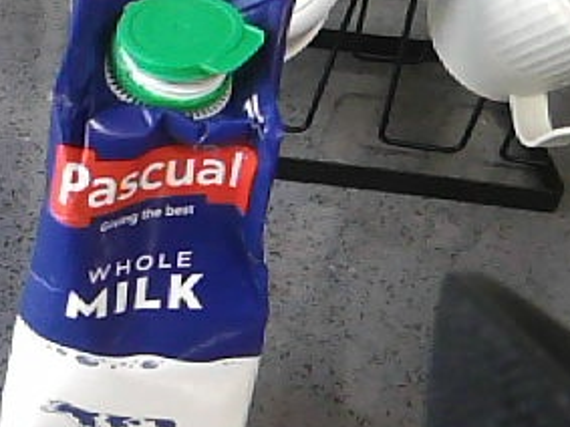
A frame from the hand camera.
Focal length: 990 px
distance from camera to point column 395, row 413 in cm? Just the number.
41.2
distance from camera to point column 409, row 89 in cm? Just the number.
57.5
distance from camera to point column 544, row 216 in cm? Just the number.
52.4
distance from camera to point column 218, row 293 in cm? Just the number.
26.1
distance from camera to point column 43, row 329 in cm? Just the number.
25.8
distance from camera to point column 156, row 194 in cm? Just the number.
24.0
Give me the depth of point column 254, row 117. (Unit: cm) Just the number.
23.2
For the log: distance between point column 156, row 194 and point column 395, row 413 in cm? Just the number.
20.5
